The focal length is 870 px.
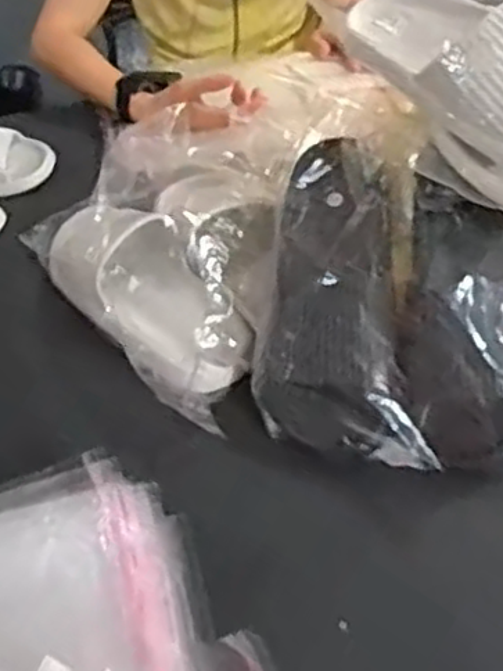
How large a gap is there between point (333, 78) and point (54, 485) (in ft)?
2.336

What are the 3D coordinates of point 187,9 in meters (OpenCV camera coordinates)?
(-0.094, -0.486, 1.252)

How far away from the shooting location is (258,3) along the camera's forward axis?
130.2 centimetres

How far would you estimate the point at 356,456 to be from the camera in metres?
0.697

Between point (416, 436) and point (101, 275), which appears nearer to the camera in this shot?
point (416, 436)

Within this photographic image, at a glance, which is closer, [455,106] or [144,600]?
[144,600]

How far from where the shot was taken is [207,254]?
2.501 feet

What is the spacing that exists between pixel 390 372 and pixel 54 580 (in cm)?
28.0

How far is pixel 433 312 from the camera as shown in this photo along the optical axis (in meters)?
0.649

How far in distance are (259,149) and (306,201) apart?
15.8 cm

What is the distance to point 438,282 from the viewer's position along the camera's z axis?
2.201ft

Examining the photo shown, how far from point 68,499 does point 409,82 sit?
15.99 inches

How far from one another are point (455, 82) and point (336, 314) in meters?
0.193

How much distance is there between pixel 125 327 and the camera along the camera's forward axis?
75.5 cm

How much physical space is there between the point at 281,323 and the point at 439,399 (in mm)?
132

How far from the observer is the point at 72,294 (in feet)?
2.634

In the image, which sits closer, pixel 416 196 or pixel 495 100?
pixel 495 100

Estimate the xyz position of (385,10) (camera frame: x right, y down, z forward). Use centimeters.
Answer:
(11.6, -28.0, 73.6)

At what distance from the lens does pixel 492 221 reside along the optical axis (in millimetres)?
670

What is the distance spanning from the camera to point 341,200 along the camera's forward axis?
0.740m

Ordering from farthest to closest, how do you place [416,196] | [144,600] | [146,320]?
[146,320], [416,196], [144,600]

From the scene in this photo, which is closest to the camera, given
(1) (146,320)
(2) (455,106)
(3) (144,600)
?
(3) (144,600)

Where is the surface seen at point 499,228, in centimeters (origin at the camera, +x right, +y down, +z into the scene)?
(18.6, -8.2, 66.5)
